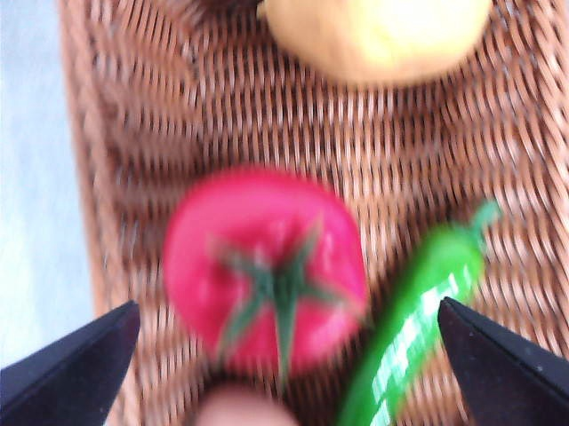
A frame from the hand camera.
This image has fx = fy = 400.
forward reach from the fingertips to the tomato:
23 mm
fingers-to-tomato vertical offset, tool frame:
1 mm up
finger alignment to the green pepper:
57 mm right, 42 mm down
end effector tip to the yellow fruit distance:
109 mm
